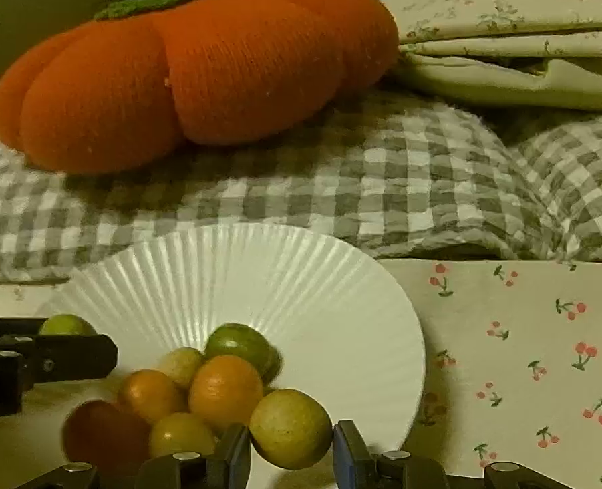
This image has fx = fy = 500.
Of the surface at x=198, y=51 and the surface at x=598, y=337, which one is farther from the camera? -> The surface at x=198, y=51
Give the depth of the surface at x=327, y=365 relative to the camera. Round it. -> 23 cm
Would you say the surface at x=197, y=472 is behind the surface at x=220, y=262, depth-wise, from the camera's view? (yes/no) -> No
